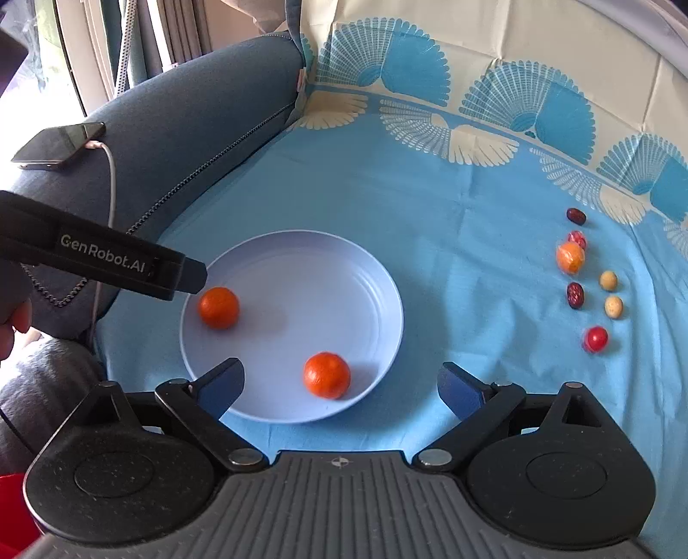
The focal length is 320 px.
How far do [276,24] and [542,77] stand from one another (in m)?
0.580

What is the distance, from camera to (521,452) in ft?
0.176

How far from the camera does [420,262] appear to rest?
34.2 centimetres

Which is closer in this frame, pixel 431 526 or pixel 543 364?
pixel 431 526

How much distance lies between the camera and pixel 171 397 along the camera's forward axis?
78mm

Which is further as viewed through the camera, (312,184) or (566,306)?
(312,184)

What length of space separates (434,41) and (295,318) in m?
0.531

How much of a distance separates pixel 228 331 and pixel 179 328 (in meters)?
0.055

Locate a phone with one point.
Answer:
(60, 146)

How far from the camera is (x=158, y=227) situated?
1.150ft

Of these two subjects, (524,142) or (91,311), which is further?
(524,142)

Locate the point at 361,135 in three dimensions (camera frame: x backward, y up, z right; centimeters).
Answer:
(-50.7, 26.2, 3.4)

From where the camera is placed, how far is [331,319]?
29.0 centimetres

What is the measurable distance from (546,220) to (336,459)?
1.492 feet

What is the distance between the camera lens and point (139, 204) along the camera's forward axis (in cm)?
31.2

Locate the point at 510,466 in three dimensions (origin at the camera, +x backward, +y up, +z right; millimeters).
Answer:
(-50, -35, 33)

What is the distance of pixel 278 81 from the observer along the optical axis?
0.482m

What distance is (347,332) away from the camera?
0.925 ft

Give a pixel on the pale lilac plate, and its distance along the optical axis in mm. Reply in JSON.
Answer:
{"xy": [366, 275], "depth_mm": 307}
